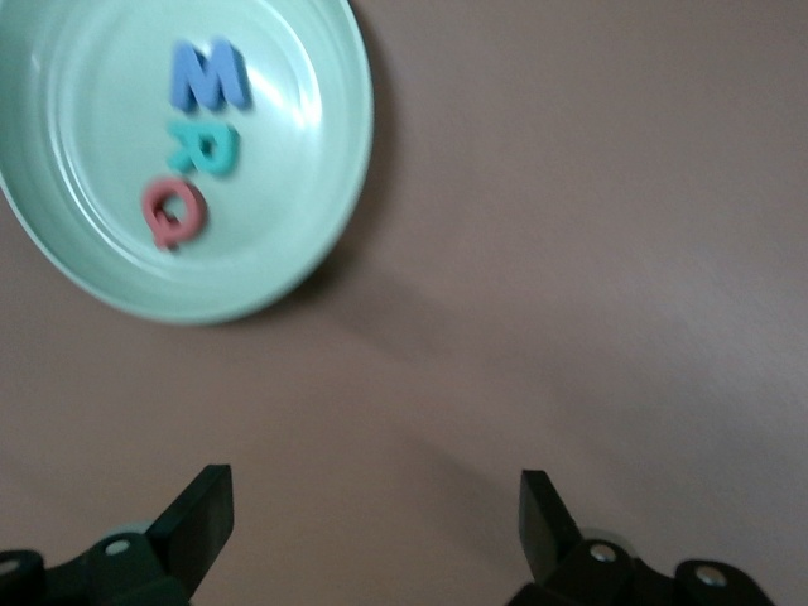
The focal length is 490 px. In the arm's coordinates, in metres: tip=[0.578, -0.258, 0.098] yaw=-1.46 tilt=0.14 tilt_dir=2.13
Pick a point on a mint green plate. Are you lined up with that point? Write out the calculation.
Mint green plate: pixel (89, 112)
Spot straight below the gripper: (411, 396)
Gap right in the picture ≈ -0.165 m
Gap up in the picture ≈ 0.153 m
Picture right, in the arm's axes = (cos(yaw), sin(yaw)) = (cos(-1.46), sin(-1.46)) = (0.111, -0.994)
Picture up, in the arm's axes = (-sin(yaw), cos(yaw)) = (0.994, 0.111)
Move = gap right × picture right + gap up × picture up = -0.165 × (0.111, -0.994) + 0.153 × (0.994, 0.111) = (0.134, 0.181) m
New position = tip + move = (0.578, -0.258) + (0.134, 0.181) = (0.712, -0.077) m
Distance to move = √(0.134² + 0.181²) = 0.225 m
Lined up (within 0.02 m)? 0.225 ≥ 0.02, so no
